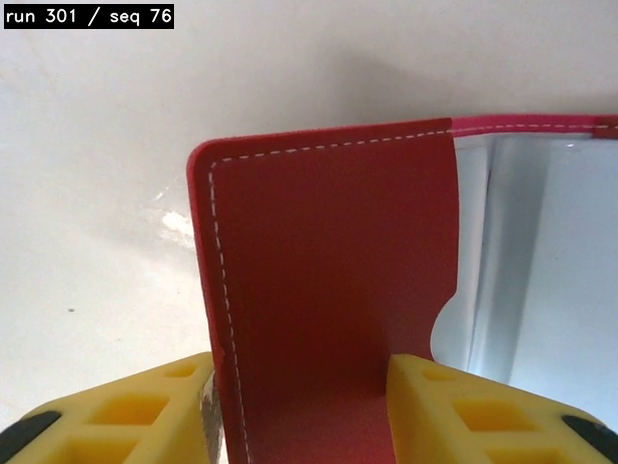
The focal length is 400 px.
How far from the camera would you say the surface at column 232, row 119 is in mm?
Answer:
105 millimeters
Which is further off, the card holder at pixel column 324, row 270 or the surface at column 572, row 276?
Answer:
the surface at column 572, row 276
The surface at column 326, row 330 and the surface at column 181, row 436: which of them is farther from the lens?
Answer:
the surface at column 326, row 330
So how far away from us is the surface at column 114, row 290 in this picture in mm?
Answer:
126 millimeters
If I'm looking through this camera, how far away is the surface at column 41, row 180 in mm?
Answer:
114 millimeters
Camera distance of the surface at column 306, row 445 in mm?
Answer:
93 millimeters
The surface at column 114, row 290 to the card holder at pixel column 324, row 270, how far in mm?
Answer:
77 millimeters
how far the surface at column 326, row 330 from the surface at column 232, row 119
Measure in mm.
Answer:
60 millimeters
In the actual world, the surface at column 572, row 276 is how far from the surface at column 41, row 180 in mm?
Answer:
157 millimeters
